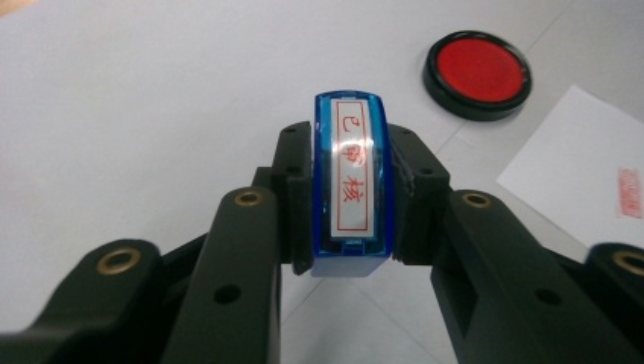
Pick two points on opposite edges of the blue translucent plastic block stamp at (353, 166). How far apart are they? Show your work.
Real size ≈ 6.0 cm
Opposite edges: (352, 275), (354, 92)
Size in pixels = √((354 - 352)² + (275 - 92)²) = 183 px
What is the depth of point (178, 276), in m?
0.072
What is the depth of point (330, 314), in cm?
15.5
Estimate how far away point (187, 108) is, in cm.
20.9
